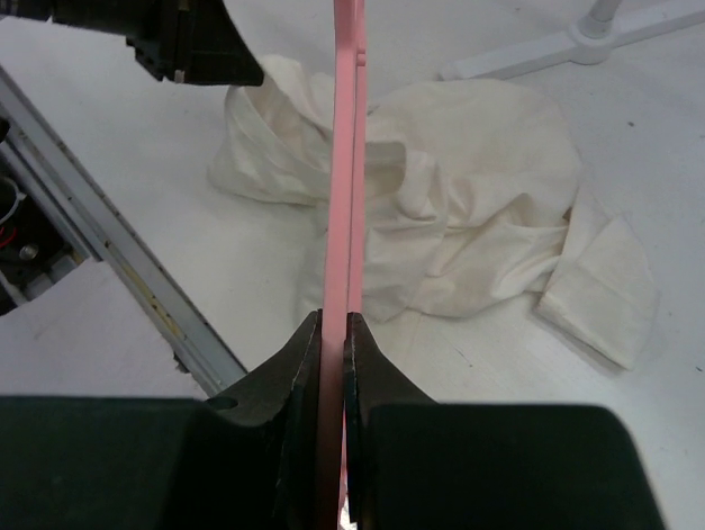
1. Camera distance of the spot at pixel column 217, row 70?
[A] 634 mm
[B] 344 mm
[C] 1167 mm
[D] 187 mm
B
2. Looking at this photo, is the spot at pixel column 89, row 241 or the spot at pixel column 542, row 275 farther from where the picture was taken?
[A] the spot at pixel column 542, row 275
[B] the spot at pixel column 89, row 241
B
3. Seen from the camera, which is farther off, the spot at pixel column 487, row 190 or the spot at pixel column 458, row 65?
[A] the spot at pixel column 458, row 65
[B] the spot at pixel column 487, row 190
A
